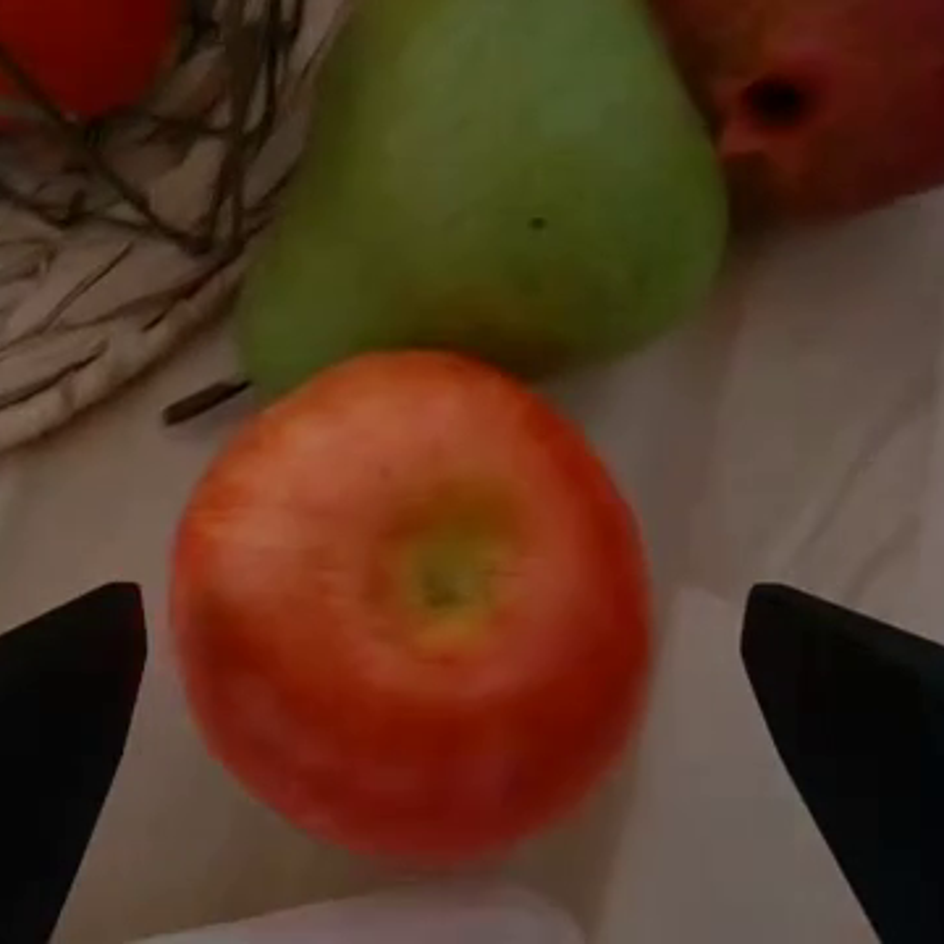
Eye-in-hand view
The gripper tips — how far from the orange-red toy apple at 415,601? The Euclidean distance from the gripper fingertips to the orange-red toy apple at 415,601 is 0.7 cm.
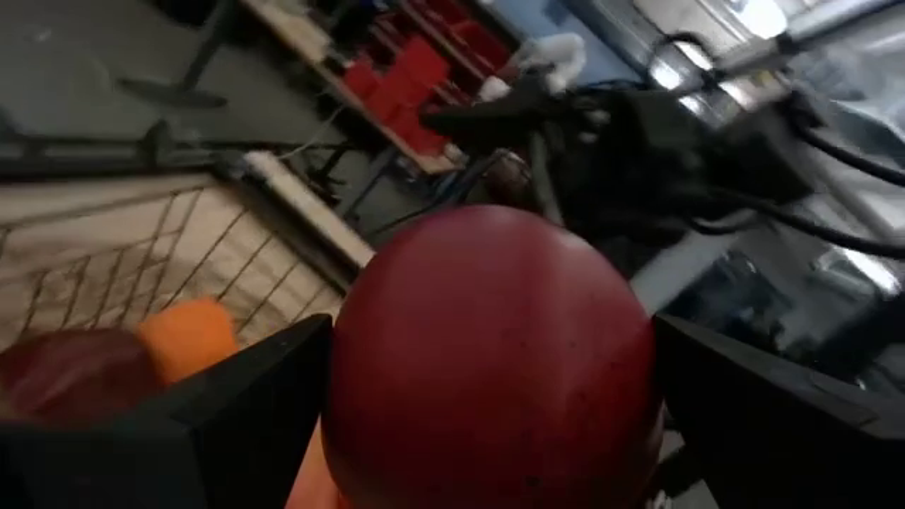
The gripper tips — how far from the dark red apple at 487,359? The Euclidean distance from the gripper fingertips to the dark red apple at 487,359 is 2.9 cm.
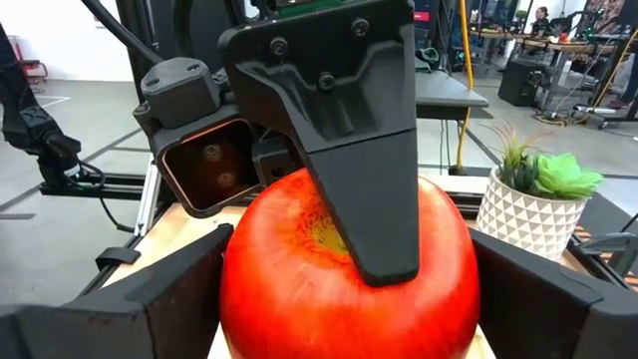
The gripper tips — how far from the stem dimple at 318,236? The Euclidean distance from the gripper fingertips to the stem dimple at 318,236 is 2.9 cm.
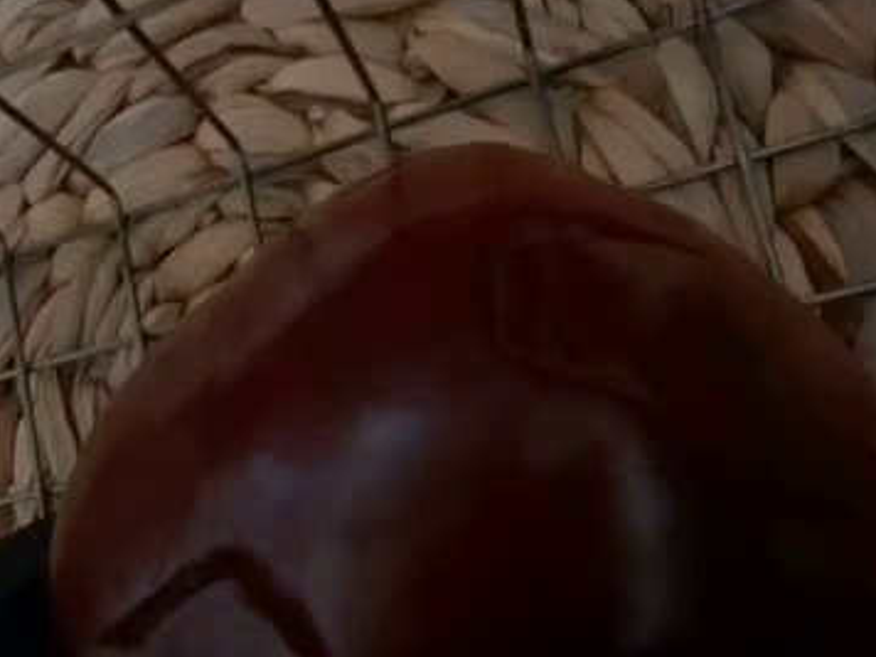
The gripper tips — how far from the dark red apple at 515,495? The Euclidean distance from the gripper fingertips to the dark red apple at 515,495 is 5.3 cm.
